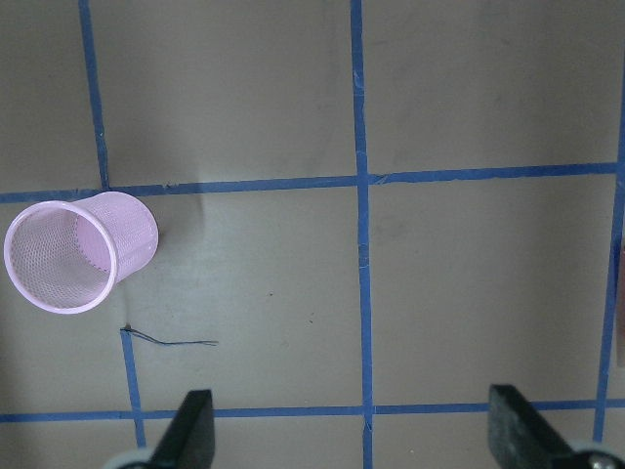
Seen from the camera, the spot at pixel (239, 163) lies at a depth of 43 cm.
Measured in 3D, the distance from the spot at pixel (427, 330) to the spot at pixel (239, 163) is 25 cm.
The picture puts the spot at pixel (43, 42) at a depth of 41 cm.
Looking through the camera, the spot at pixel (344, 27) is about 40 cm away.
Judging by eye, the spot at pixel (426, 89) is 41 cm from the camera.
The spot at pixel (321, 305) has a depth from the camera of 45 cm.
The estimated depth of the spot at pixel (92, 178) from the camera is 44 cm.
